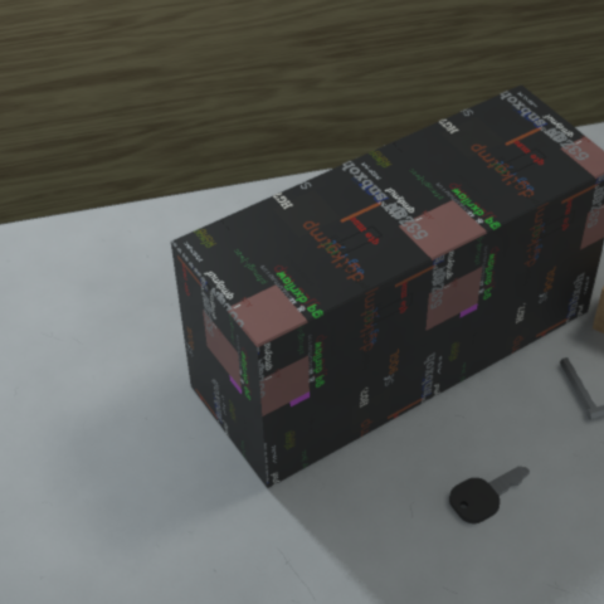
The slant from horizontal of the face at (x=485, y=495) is 0°.
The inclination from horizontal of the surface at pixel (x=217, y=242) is 0°.
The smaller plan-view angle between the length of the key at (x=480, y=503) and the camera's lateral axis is 31°.
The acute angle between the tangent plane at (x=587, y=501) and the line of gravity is 90°.
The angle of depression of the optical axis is 48°.
